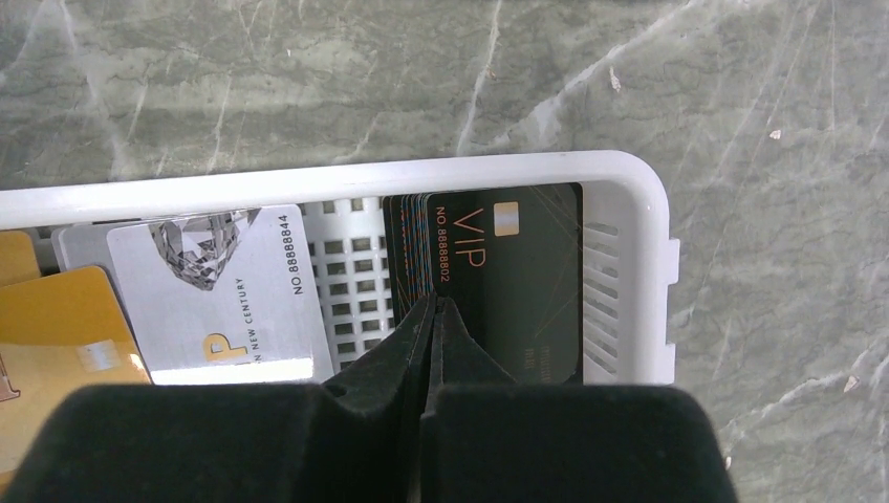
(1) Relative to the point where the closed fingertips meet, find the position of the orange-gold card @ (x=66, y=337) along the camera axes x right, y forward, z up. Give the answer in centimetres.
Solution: -11.4, -1.0, -0.9
